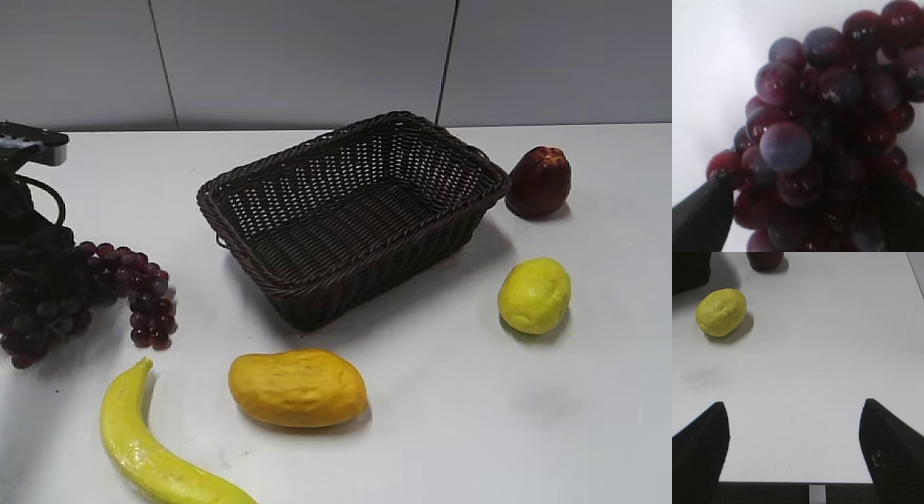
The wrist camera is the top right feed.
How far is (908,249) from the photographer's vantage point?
9.2cm

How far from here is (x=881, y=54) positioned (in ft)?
0.452

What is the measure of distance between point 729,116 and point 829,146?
7.5cm

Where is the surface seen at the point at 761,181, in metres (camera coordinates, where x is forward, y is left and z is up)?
(0.111, 0.015, -0.023)

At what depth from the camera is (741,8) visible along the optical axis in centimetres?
14.6

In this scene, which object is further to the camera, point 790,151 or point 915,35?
point 915,35

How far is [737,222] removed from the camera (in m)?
0.120

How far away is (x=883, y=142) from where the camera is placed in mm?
116

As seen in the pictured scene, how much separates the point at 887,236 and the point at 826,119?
5.2 centimetres

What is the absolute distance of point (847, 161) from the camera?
0.112 meters

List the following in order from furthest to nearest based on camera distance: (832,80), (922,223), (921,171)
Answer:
(921,171), (832,80), (922,223)

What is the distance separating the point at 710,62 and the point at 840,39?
7.8 centimetres

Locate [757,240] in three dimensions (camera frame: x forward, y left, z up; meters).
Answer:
(0.129, 0.019, -0.053)

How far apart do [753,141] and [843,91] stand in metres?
0.040

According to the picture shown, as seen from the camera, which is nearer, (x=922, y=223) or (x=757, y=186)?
(x=922, y=223)

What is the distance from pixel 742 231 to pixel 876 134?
0.388 ft

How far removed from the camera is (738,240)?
18.7 centimetres

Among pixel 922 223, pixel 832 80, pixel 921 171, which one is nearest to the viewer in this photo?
pixel 922 223

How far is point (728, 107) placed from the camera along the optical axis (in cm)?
16.1

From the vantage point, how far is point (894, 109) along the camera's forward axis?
12.3 cm

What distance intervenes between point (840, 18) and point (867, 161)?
7.7 cm

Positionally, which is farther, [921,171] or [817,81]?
[921,171]

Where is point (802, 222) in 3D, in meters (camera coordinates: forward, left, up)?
(0.117, -0.002, -0.041)
